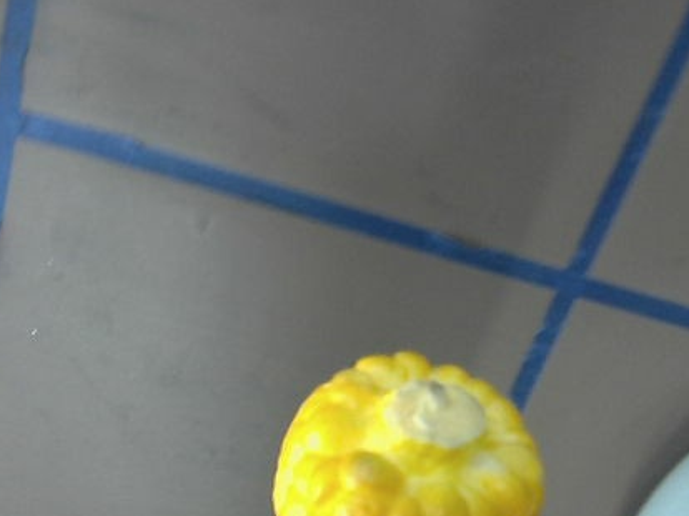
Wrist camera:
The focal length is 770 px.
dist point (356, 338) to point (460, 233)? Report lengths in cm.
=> 6.3
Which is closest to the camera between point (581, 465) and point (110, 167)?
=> point (110, 167)
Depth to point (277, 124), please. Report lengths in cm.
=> 30.1
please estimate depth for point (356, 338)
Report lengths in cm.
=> 33.5
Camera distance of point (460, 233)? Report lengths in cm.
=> 32.2
